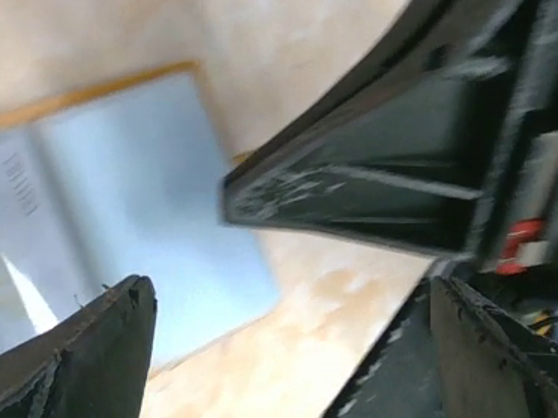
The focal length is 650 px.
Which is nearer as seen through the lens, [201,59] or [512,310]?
[201,59]

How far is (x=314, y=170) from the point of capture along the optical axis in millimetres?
195

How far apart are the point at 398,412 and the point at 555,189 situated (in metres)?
0.194

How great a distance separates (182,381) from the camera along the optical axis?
24.9 centimetres

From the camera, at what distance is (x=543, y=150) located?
0.578ft

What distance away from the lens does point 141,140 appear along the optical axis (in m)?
0.228

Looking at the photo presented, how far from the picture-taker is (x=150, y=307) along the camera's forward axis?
145 millimetres

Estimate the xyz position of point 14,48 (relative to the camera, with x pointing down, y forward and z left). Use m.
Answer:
(-0.052, 0.211, 0.086)

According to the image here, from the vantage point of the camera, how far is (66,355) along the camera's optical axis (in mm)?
97

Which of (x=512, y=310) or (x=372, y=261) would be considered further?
(x=512, y=310)

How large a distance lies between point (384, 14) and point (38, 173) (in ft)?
0.765

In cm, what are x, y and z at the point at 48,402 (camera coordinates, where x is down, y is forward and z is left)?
(2.6, 8.7, 3.1)

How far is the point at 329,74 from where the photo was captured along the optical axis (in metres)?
0.326

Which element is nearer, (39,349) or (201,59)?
(39,349)

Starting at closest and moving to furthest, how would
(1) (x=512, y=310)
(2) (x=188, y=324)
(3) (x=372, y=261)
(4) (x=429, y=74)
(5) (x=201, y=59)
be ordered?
(4) (x=429, y=74), (2) (x=188, y=324), (5) (x=201, y=59), (3) (x=372, y=261), (1) (x=512, y=310)

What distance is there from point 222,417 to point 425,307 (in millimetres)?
154

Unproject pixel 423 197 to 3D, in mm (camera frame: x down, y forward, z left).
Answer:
(-4, 205, -46)

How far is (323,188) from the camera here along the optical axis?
0.655 ft

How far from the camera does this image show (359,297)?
0.330 m

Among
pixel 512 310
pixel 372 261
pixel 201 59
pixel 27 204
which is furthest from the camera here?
pixel 512 310

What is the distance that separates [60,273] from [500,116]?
0.141 metres

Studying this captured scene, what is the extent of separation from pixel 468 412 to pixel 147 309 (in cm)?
7.0

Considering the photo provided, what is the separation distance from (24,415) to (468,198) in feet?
0.487
